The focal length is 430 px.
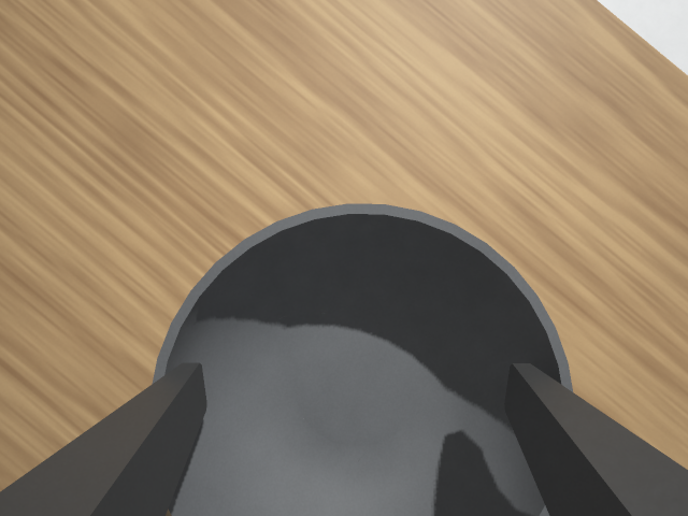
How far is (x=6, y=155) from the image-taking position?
0.536ft

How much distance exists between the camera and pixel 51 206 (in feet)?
0.535

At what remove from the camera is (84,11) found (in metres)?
0.165

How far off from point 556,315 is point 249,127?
138 mm

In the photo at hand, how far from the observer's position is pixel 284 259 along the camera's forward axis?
0.469 feet

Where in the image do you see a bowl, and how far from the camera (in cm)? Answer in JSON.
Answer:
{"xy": [359, 371], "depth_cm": 16.0}

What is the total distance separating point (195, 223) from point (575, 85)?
0.514 ft

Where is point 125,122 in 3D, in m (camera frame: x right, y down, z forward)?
(-0.084, -0.052, 0.164)

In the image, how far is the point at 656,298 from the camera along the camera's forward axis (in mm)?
166

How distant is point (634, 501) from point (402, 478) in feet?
0.306

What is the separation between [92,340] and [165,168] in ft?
0.231

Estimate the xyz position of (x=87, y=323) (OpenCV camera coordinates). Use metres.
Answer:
(-0.097, 0.025, 0.162)

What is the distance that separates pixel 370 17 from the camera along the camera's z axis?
0.167 m

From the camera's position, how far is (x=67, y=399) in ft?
0.530

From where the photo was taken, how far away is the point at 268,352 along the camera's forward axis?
0.518ft
